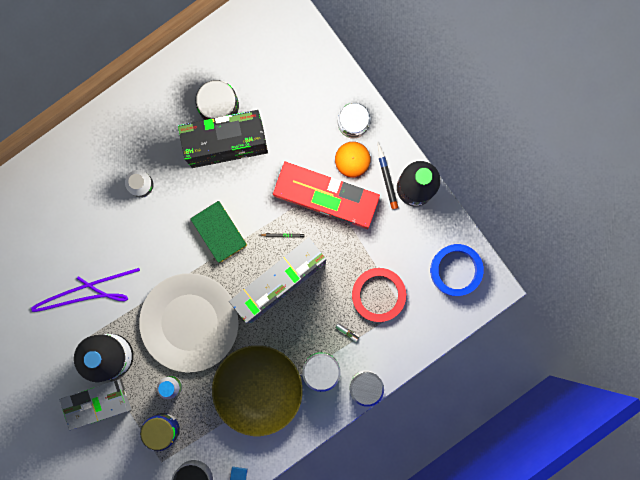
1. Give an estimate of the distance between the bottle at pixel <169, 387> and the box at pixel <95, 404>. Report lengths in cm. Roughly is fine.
16
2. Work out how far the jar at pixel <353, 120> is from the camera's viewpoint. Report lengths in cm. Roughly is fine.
356
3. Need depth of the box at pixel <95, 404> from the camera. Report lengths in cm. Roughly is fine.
356
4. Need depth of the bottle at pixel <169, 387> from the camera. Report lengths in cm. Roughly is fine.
351
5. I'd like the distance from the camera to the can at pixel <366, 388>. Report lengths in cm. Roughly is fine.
351
